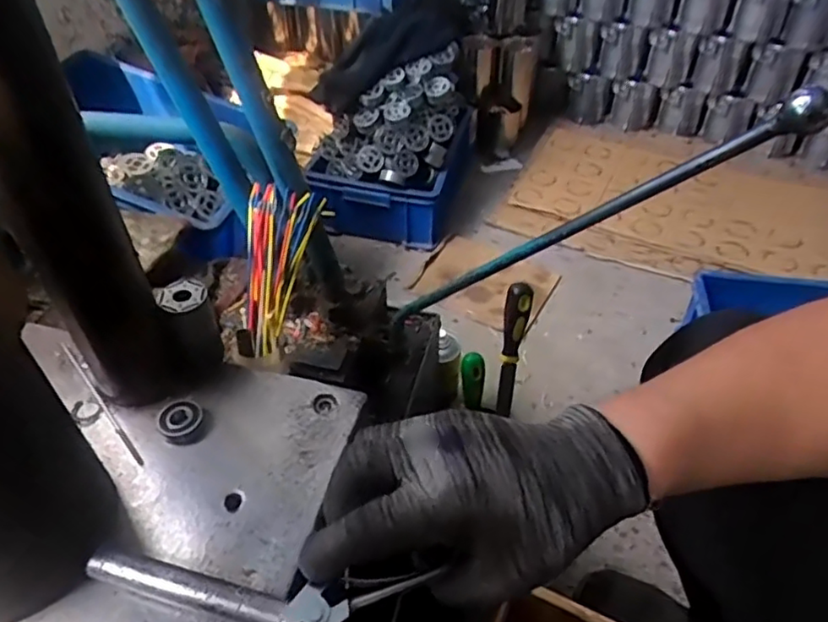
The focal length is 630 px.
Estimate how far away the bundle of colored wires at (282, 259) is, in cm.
60.9
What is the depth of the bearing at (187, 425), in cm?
49.5
